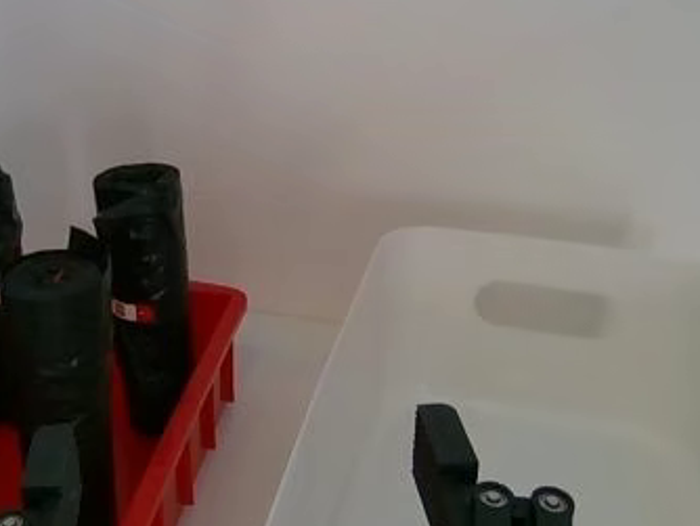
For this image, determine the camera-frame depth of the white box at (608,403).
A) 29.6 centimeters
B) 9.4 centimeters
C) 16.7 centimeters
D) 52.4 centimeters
D) 52.4 centimeters
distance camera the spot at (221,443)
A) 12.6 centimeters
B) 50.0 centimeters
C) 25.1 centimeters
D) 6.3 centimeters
B) 50.0 centimeters
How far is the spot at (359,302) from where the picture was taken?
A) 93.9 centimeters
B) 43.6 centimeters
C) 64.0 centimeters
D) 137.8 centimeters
B) 43.6 centimeters
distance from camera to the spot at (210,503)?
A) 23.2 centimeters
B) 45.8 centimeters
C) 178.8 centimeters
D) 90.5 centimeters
B) 45.8 centimeters
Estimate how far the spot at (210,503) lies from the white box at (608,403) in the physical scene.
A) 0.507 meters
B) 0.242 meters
B) 0.242 meters
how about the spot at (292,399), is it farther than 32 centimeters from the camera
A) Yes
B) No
A) Yes
